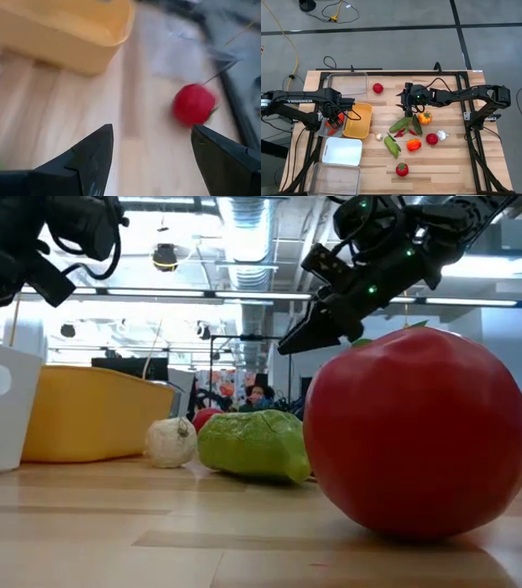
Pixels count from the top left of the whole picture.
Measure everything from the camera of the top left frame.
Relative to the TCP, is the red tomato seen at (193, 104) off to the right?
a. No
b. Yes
b
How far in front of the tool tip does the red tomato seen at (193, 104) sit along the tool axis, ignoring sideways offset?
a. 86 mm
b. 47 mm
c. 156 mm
c
